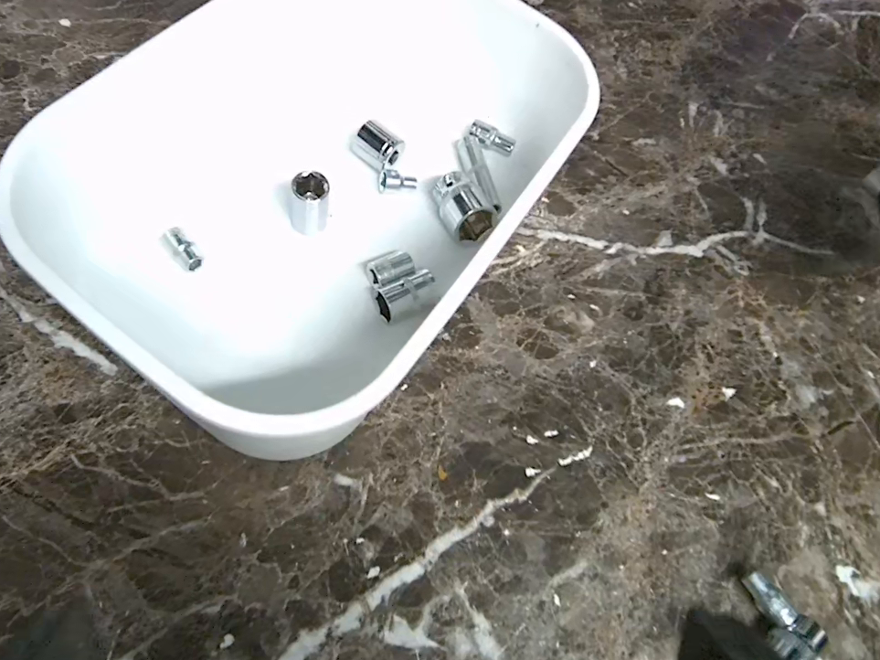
* **lateral correction for the short chrome socket seen at 466,213:** 3.6cm to the right.
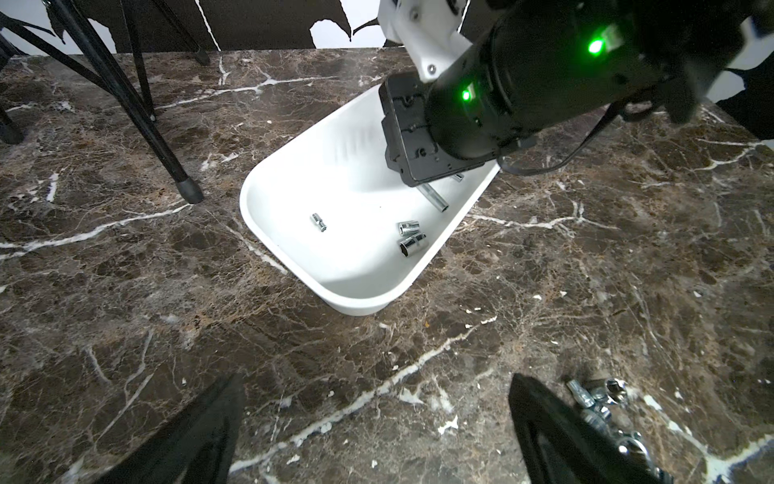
* **lateral correction for the small socket seen at 406,227:** 2.8cm to the right.
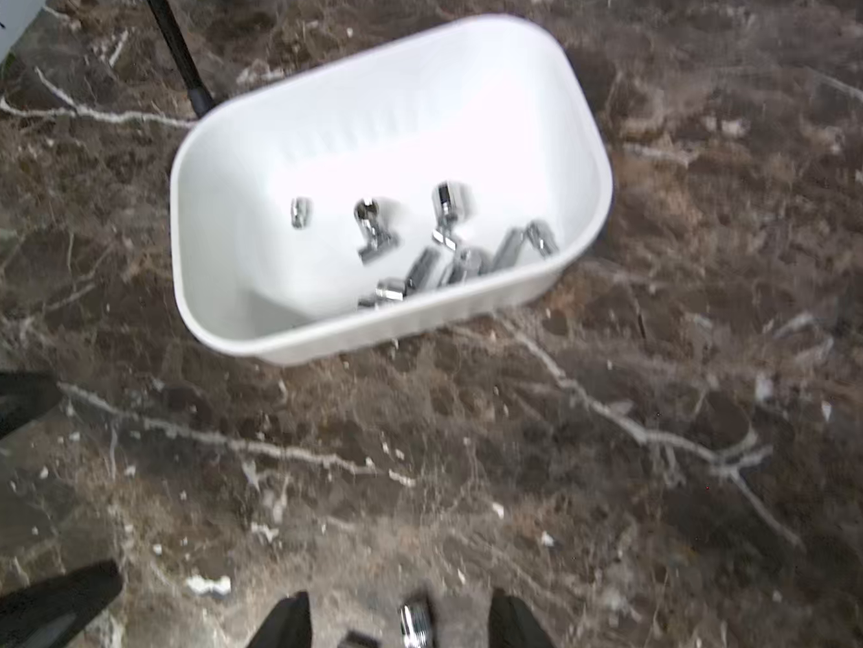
* **lateral correction for the stubby chrome steel socket seen at 414,611:** 1.0cm to the right.
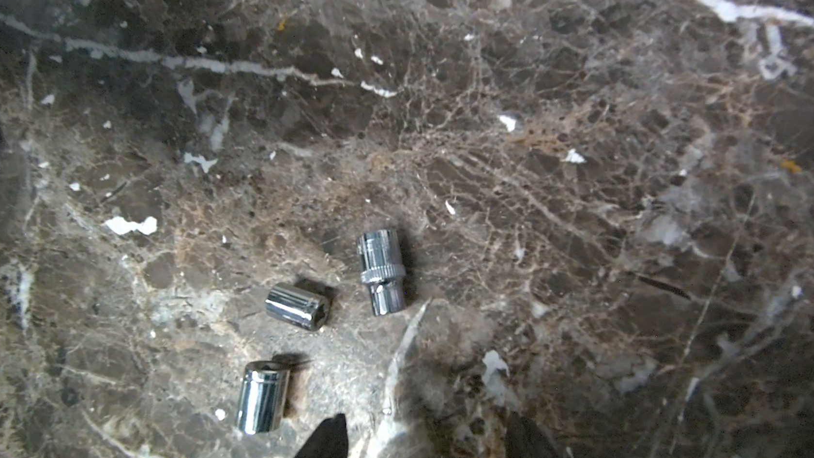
* **lateral correction for the stubby chrome steel socket seen at 379,249:** 1.6cm to the left.
